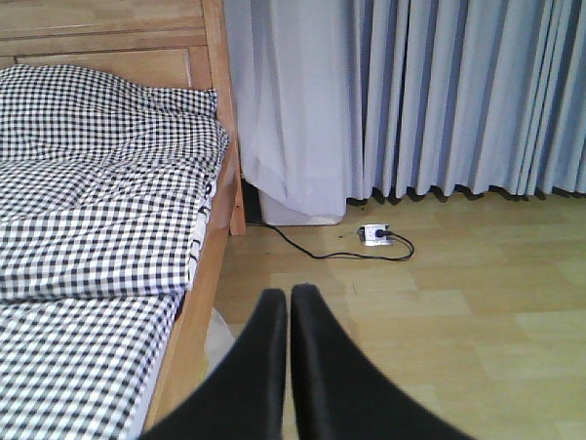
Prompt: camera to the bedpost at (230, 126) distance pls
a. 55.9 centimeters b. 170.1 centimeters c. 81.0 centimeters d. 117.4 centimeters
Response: b. 170.1 centimeters

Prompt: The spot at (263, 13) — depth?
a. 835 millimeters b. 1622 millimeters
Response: b. 1622 millimeters

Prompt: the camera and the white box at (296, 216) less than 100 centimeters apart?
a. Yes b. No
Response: b. No

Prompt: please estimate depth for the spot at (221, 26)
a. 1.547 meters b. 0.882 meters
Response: a. 1.547 meters

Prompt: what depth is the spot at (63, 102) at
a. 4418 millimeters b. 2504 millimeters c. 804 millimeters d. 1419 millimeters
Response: d. 1419 millimeters

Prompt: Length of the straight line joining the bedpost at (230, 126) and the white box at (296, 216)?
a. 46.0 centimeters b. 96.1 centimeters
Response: a. 46.0 centimeters

